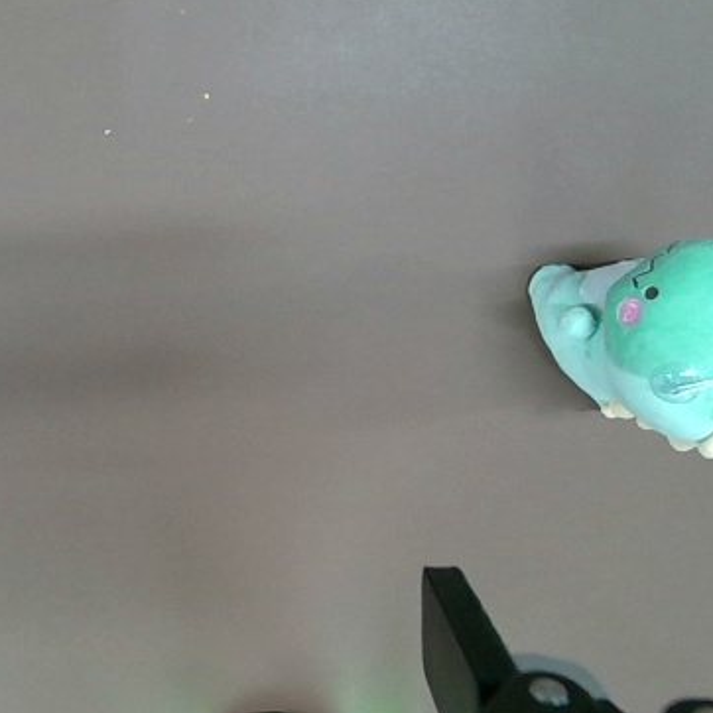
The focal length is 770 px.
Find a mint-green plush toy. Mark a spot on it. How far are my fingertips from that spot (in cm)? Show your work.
Where the fingertips would meet: at (198, 583), depth ≈ 16.4 cm
Mint-green plush toy: at (674, 337), depth ≈ 44.3 cm
Ahead = object depth - fingertip depth = 44.3 - 16.4 = 27.9 cm
Right of the fingertips ≈ 26.0 cm
Down from the fingertips ≈ -4.1 cm
Total distance = √(ahead² + right² + down²) = √(27.9² + 26.0² + (-4.1)²) = 38.4 cm
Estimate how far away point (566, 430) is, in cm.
63.7
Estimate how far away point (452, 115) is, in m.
0.576
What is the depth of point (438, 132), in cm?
58.0
